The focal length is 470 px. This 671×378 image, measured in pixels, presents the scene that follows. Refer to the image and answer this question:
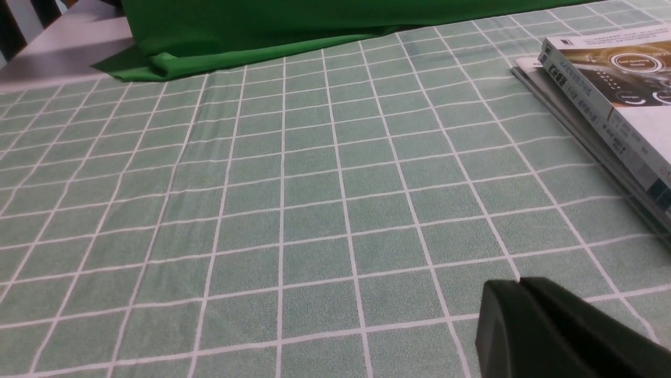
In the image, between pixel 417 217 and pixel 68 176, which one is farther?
pixel 68 176

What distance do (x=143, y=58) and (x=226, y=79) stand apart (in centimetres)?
13.5

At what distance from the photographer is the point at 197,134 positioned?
45.9 cm

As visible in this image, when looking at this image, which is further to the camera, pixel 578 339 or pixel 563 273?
pixel 563 273

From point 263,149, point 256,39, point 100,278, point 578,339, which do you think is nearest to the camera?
point 578,339

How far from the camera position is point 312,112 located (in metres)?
0.46

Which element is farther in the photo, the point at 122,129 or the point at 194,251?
the point at 122,129

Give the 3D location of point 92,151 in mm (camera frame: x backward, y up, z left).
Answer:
(-455, 41, 235)

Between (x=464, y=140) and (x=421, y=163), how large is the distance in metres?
0.05

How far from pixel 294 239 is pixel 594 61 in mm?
296

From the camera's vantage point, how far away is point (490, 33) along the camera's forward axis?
54.1 centimetres

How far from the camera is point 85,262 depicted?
0.33 meters

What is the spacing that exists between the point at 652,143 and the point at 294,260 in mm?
242

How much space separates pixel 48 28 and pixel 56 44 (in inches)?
3.85

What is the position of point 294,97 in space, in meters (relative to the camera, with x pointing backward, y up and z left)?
(-0.492, 0.101, 0.045)

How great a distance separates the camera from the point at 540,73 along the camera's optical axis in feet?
1.47

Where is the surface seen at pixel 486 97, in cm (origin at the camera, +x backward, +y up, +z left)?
(-43.4, 8.9, -13.6)

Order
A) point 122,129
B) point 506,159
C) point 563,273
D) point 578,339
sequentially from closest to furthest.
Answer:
1. point 578,339
2. point 563,273
3. point 506,159
4. point 122,129

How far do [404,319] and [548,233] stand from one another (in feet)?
0.36

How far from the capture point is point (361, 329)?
0.852 feet

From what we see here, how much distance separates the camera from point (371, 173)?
14.53 inches

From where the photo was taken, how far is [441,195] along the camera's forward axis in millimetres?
338

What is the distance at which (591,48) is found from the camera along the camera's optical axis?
1.390 ft
